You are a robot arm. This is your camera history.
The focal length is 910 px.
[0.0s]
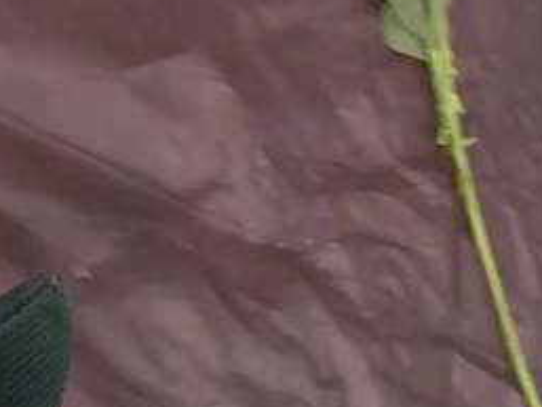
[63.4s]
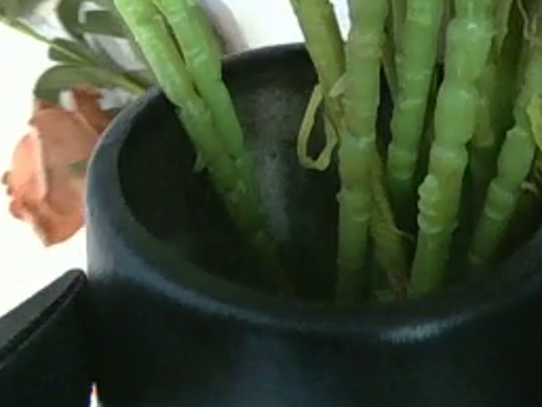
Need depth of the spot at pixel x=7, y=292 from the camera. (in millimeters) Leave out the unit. 335
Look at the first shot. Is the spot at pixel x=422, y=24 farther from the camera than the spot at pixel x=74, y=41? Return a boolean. true
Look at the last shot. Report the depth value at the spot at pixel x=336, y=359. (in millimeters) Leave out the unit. 109
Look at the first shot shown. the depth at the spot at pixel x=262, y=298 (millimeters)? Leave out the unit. 333
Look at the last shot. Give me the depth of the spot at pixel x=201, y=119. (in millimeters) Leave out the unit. 135
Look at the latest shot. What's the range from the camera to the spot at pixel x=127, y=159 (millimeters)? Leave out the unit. 135
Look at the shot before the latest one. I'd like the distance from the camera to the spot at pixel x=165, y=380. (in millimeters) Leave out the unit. 311
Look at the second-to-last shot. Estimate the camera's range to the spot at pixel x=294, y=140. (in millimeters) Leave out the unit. 345
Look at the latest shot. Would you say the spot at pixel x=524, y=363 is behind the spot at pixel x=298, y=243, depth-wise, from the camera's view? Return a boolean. false
